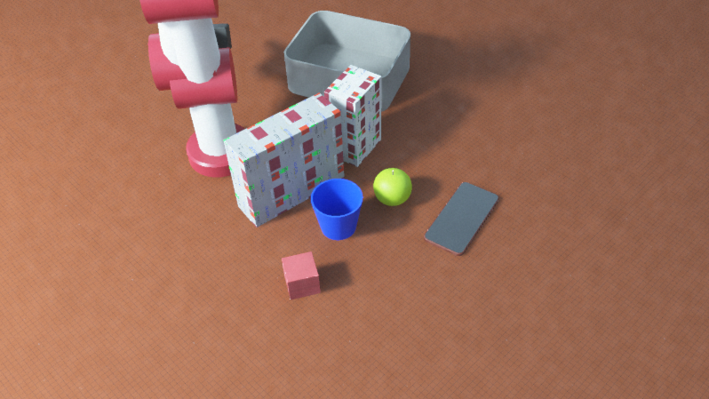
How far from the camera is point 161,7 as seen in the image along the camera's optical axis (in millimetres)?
1063

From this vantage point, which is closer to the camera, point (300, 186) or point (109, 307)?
point (109, 307)

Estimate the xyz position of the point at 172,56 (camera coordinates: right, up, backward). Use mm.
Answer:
(-300, 236, -1194)

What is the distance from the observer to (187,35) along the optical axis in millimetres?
1135

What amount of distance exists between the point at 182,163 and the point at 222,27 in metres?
0.27

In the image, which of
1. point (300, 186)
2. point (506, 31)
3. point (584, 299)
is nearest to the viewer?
point (584, 299)

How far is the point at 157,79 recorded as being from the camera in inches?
48.09

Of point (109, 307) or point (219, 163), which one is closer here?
point (109, 307)

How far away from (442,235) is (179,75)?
1.731 feet

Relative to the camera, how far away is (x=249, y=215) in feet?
4.25

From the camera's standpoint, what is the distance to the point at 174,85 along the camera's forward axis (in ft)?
4.03

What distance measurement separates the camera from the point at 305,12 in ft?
5.71

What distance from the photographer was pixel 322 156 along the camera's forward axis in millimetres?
1287

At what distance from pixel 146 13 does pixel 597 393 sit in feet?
2.87

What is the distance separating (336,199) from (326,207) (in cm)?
2.3

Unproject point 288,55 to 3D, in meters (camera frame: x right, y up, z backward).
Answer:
(-0.139, 0.301, -1.512)

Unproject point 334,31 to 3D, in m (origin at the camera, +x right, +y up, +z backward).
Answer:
(-0.045, 0.376, -1.617)

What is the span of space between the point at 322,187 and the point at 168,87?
12.46 inches

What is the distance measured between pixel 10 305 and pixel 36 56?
0.69 m

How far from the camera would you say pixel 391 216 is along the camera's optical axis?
4.276ft

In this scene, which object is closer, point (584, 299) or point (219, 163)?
point (584, 299)

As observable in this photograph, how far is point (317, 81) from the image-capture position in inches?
58.55

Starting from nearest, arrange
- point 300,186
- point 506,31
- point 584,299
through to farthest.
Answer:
point 584,299 < point 300,186 < point 506,31
